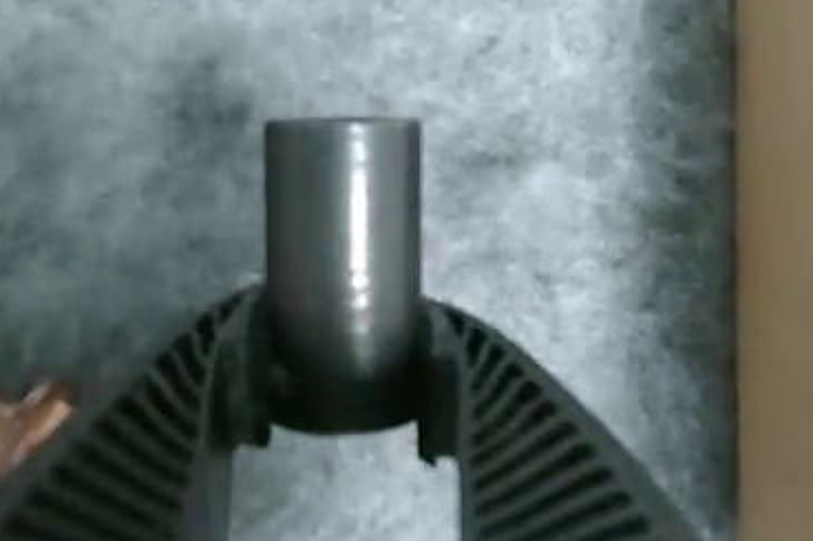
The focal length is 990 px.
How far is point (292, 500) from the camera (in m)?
0.143
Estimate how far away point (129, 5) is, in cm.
16.7
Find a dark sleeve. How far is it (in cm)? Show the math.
Position in the image: (341, 246)
Edges: (342, 118), (342, 433)
Size in pixels = 433 - 118 = 315 px
True size ≈ 3.7 cm
Depth = focal length · true size / size in pixels = 990 · 3.7 / 315 = 11.6 cm
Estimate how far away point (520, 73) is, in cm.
17.3
